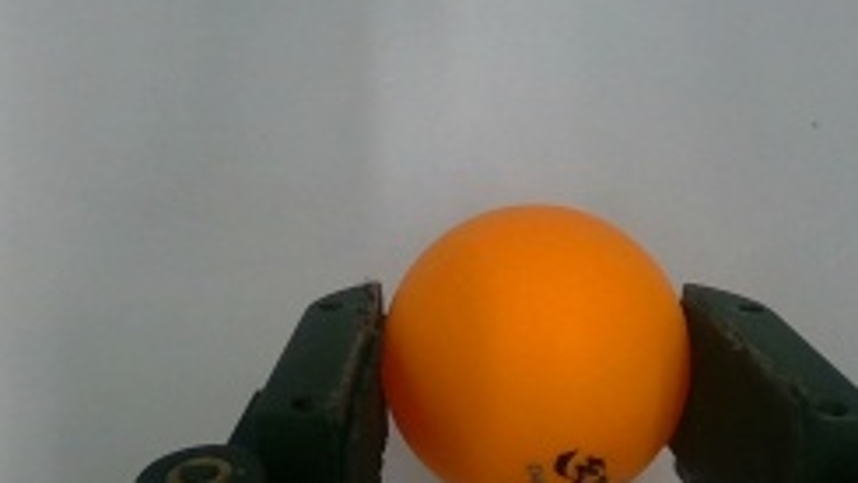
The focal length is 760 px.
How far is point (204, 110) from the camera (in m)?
0.151
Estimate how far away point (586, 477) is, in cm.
7.8
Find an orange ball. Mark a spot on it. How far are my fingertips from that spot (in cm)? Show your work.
Where the fingertips would meet: at (534, 341), depth: about 11.2 cm
Orange ball: at (534, 330), depth: about 7.9 cm
Ahead = object depth - fingertip depth = 7.9 - 11.2 = -3.3 cm
Right of the fingertips: about -0.3 cm
Down from the fingertips: about -0.3 cm
Straight-line distance = sqrt(ahead^2 + right^2 + down^2) = sqrt((-3.3)^2 + (-0.3)^2 + (-0.3)^2) = 3.3 cm
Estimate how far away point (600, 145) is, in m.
0.143
